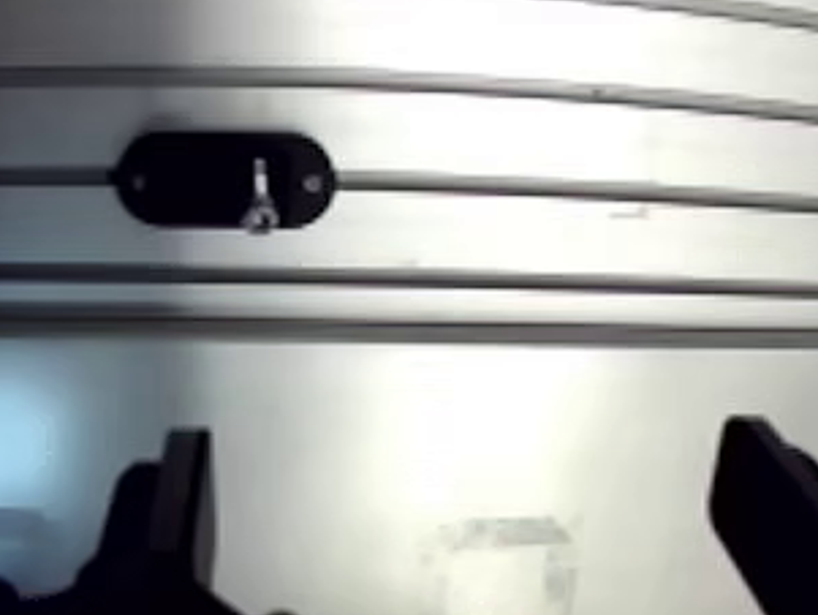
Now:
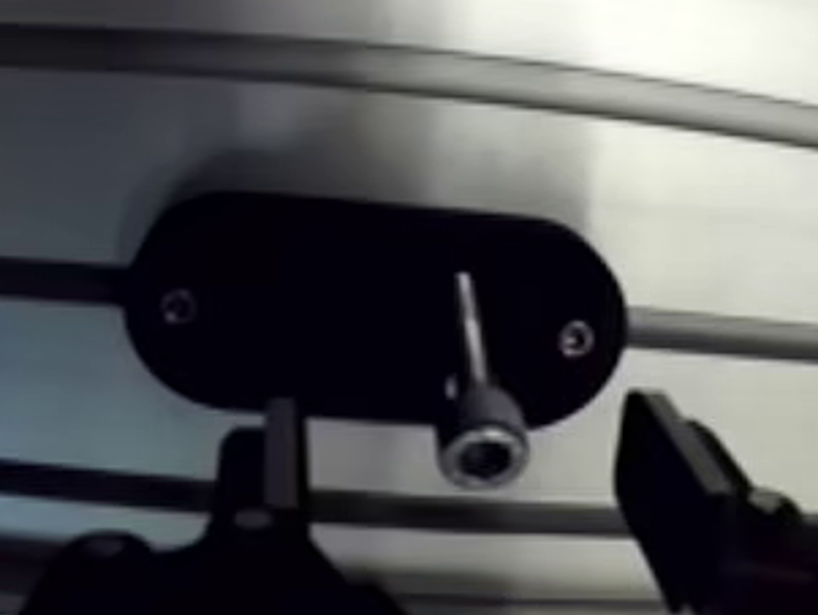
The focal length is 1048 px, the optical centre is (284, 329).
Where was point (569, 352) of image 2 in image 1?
[309, 189]
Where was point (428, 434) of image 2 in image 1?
[255, 236]
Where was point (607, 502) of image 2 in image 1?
[348, 268]
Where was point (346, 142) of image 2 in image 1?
[208, 107]
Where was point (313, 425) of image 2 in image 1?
[202, 235]
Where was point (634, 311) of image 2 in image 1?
[348, 174]
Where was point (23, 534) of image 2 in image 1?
[69, 303]
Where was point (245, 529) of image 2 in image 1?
on the gripper
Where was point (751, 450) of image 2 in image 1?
[419, 239]
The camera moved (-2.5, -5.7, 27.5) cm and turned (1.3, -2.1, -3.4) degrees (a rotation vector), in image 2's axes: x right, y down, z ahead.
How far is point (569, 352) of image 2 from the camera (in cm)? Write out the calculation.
In image 1: (309, 189)
Lens distortion: too large to triangulate
Depth by eye ≈ 21.1 cm
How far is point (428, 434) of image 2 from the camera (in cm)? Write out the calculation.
In image 1: (255, 236)
Lens distortion: small
With the camera's turn undone = (255, 236) rotated by (-1.3, 2.1, 3.4) degrees = (298, 260)
Shift in y = 260 - 434 = -174 px
Pixels from centre = 260 - 329 = -69 px
Depth = (focal length · move down - pixels from centre · move ahead) / shift = (1048 · (-5.7) - (-69) · 27.5) / (-174) = (-5973.6 - (-1897.5)) / (-174) = -4076.1 / (-174) = 23.4 cm
